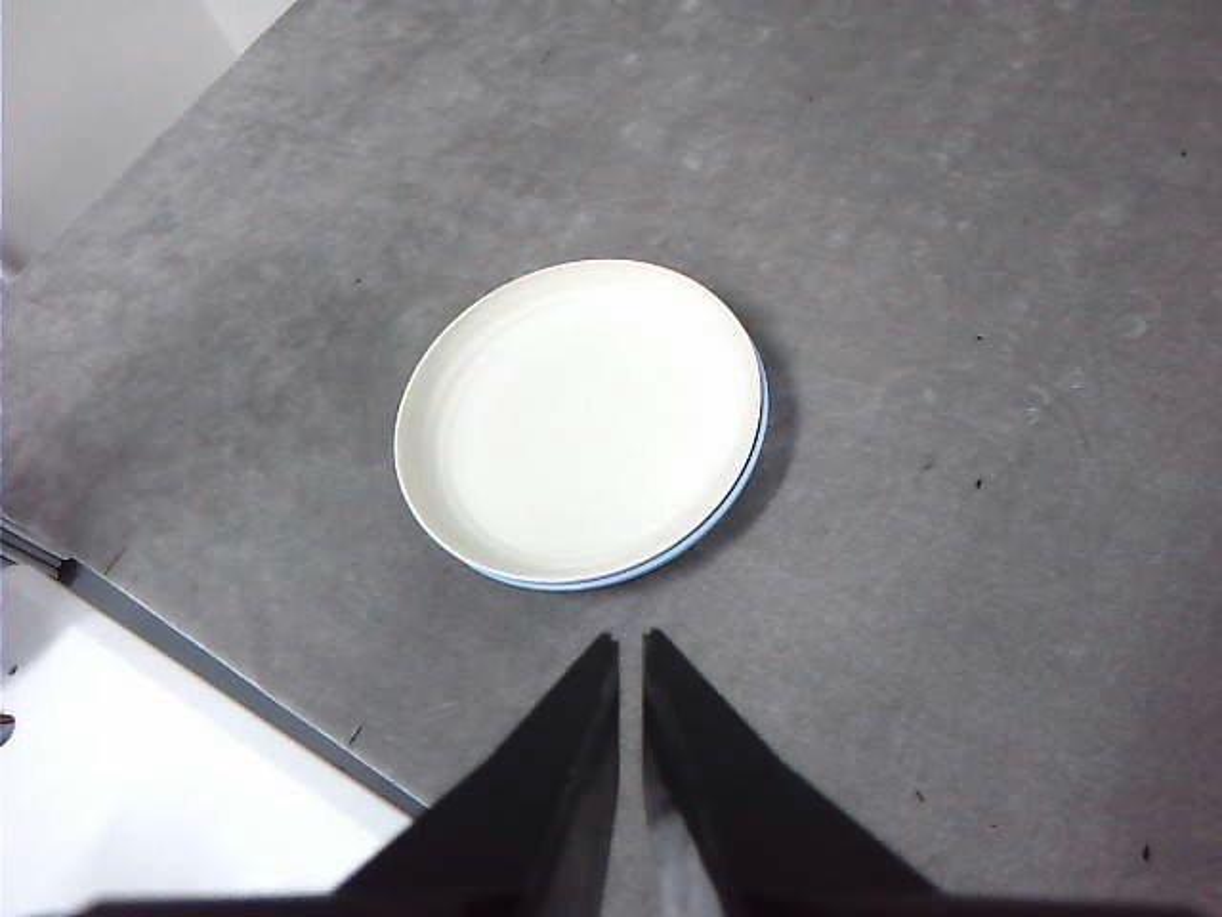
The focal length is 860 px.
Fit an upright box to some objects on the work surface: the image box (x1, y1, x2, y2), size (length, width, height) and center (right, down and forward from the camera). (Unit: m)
1. white plate: [395, 260, 768, 588]; [0.205, 0.194, 0.028]; [-0.017, -0.021, 0.477] m

